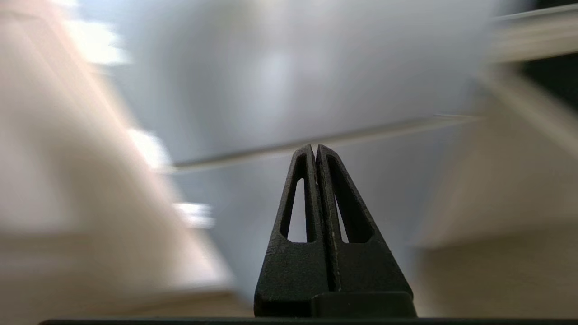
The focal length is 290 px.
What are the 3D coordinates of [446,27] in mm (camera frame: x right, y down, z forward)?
(239, -199, 450)

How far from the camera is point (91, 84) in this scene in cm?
51.6

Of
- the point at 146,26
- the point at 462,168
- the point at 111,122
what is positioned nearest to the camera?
the point at 146,26

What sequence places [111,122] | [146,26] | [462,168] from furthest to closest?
[462,168] > [111,122] > [146,26]

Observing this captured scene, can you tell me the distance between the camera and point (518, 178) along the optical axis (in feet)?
2.931

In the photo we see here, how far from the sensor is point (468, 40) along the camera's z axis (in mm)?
469

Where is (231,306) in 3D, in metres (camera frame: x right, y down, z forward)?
(-0.224, 0.574, 1.144)

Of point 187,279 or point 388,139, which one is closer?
point 388,139

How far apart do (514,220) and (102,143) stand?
51.99 inches

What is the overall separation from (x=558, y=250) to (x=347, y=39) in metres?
1.351

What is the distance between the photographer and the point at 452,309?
1065 millimetres

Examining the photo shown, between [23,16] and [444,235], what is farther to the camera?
[444,235]

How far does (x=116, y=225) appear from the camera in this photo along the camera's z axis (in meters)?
0.799

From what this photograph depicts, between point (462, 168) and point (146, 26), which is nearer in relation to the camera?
point (146, 26)

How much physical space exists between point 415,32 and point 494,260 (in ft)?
3.718

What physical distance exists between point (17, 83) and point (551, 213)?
5.124 ft

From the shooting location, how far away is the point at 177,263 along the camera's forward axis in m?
0.970

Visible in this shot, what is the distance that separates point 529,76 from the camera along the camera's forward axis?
0.557 metres

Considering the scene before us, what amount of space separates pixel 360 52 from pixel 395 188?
1.234 ft

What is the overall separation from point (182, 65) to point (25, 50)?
0.258m

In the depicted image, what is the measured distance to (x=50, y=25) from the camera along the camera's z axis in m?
0.442

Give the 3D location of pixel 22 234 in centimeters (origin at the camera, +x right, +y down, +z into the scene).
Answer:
(-69.6, 19.9, 77.5)

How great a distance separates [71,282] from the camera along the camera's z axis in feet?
3.178
